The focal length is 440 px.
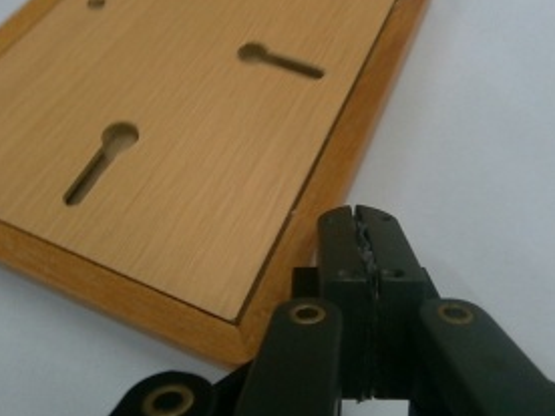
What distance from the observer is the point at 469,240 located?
0.437 feet

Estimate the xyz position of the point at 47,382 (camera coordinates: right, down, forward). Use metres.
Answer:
(-0.061, 0.047, 0.120)

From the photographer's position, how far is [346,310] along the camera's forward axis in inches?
3.01

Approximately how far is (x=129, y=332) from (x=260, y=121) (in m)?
0.071

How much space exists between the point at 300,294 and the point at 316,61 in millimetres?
97

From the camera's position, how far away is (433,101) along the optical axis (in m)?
0.159

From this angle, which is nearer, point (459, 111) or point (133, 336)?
point (133, 336)

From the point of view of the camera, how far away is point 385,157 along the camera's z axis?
14.9 centimetres

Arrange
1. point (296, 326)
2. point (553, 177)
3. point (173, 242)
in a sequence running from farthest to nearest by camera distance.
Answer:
point (553, 177) > point (173, 242) > point (296, 326)

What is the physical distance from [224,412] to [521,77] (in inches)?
6.55

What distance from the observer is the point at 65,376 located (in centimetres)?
12.0

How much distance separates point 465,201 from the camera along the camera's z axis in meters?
0.139

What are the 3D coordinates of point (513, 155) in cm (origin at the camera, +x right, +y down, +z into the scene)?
(8.3, -1.8, 14.7)

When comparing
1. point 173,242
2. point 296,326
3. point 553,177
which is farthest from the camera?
point 553,177

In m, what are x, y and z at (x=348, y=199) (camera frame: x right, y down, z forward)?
(0.024, -0.003, 0.143)

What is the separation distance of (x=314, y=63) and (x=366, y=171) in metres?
0.042

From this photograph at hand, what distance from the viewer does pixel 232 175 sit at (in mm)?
120

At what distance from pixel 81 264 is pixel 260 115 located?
0.065m

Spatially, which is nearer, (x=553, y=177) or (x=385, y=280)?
(x=385, y=280)

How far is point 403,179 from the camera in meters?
0.145

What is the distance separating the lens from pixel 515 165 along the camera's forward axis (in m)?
0.145
